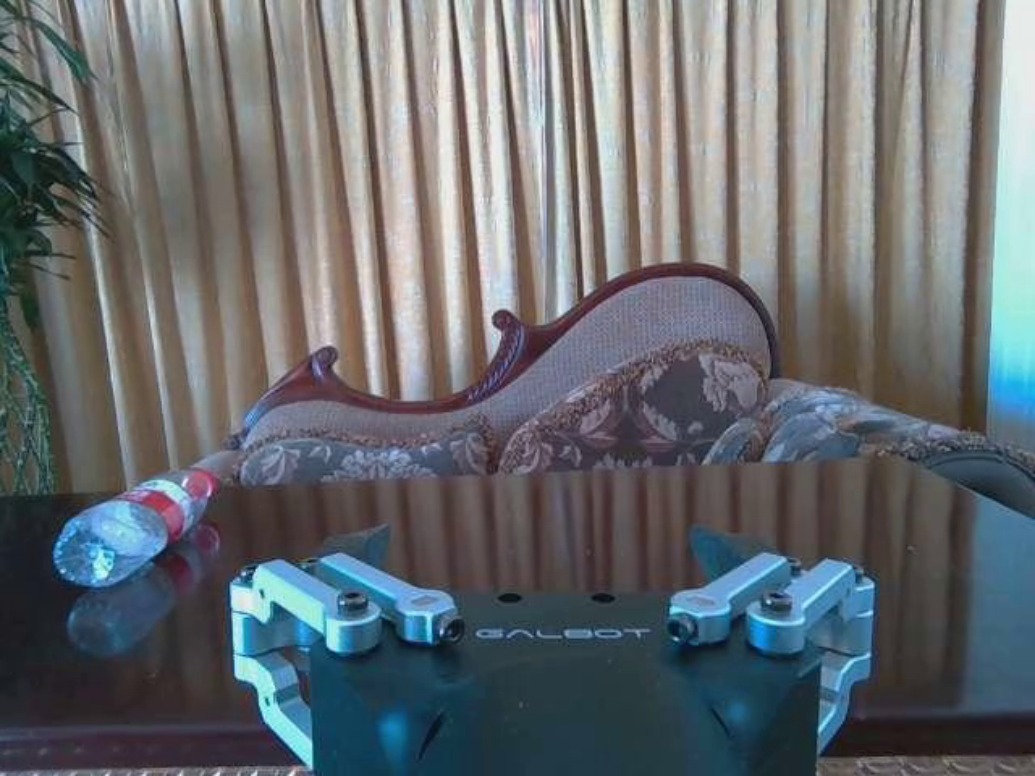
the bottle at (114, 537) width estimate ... 0.06 m
